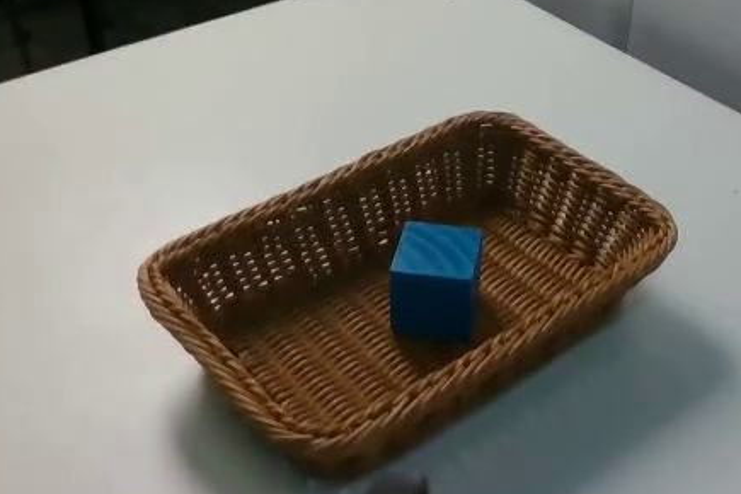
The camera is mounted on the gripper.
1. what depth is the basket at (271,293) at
approximately 0.670 m
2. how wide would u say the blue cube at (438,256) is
approximately 0.051 m
